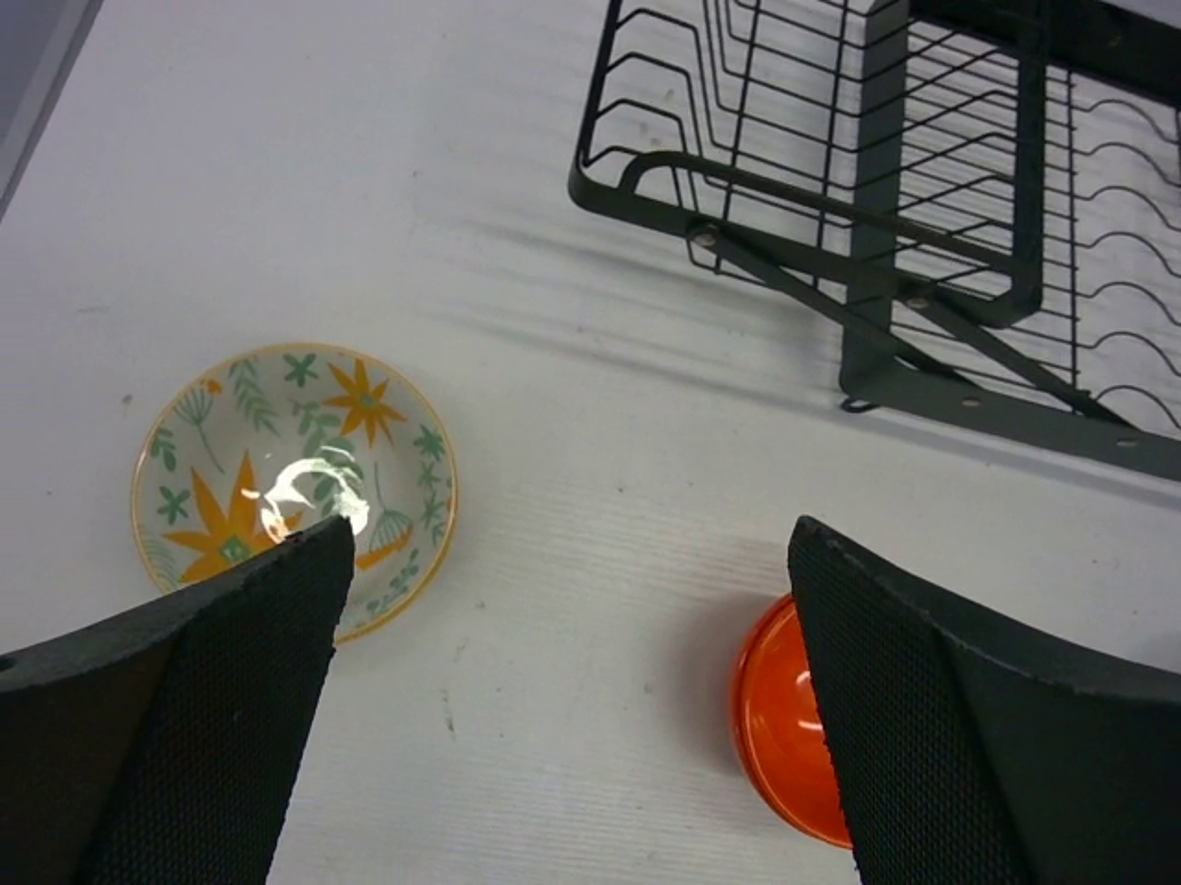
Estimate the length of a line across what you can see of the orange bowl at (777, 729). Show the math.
Actual size: about 8.4 cm
Opposite edges: (754, 628), (801, 829)
Size in the image = sqrt((801 - 754)^2 + (829 - 628)^2) = 206 px
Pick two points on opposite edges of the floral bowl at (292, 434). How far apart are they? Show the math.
Actual size: about 12.0 cm
Opposite edges: (148, 439), (452, 527)
Size in the image = sqrt((452 - 148)^2 + (527 - 439)^2) = 316 px
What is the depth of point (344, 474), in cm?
32.9
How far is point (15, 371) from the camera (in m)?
0.327
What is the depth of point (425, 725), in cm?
33.2
